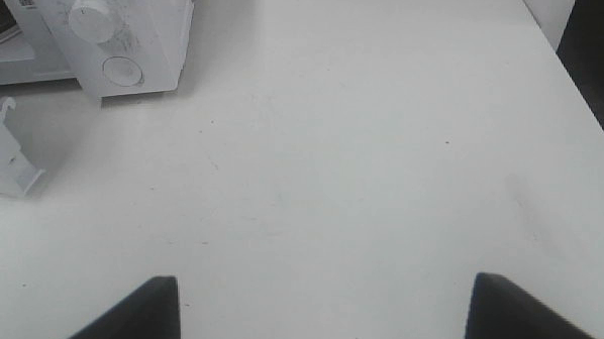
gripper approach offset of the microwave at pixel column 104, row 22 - 357 mm.
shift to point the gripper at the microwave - Left 179 mm / up 43 mm.
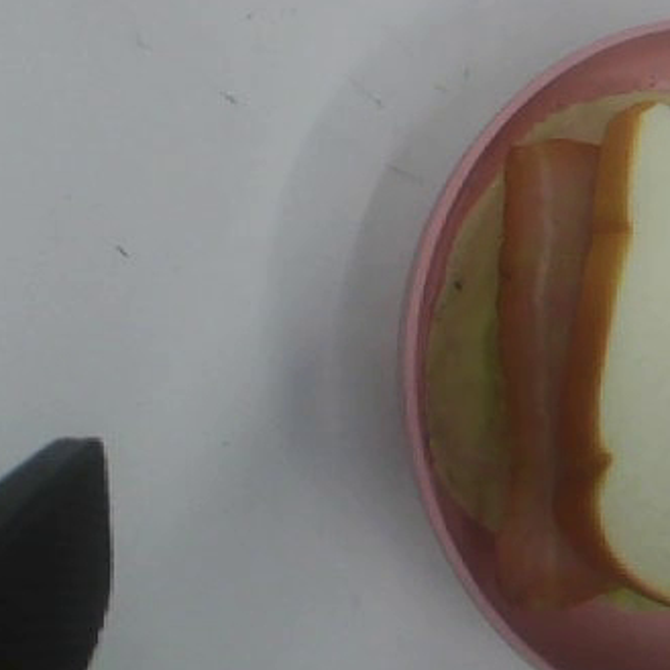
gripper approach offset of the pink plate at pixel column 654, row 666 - 141 mm.
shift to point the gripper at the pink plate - Right 76 mm / down 157 mm.
